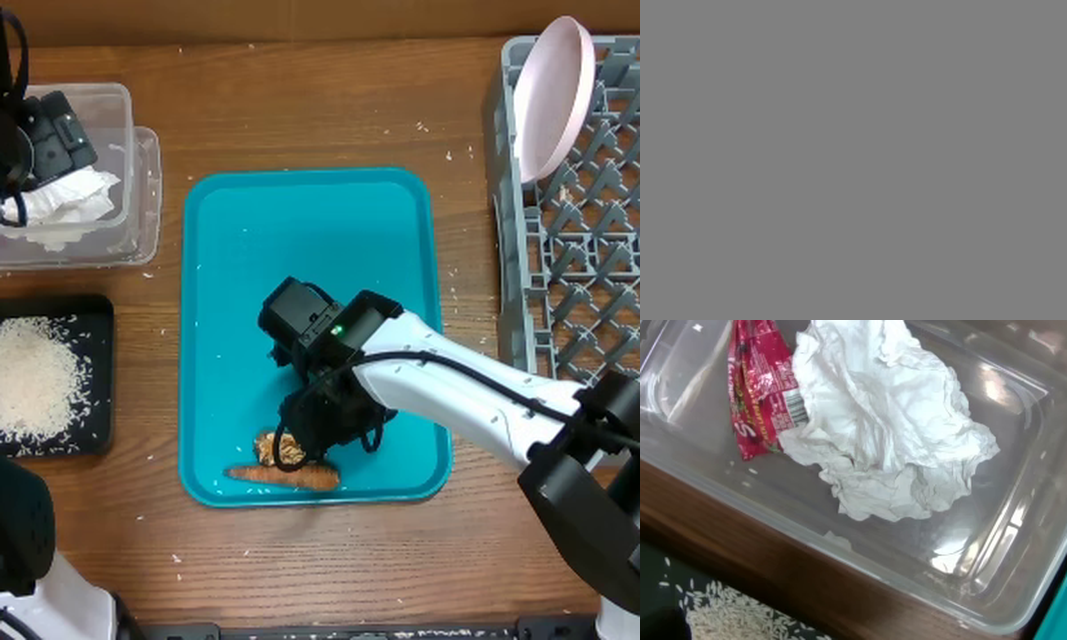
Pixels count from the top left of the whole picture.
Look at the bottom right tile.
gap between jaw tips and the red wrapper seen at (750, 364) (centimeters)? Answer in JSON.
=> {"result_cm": 25.6}
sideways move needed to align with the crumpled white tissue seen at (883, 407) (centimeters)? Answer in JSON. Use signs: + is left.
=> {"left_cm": 0.5}
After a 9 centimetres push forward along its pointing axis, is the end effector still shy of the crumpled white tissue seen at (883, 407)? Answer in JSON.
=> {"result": true}
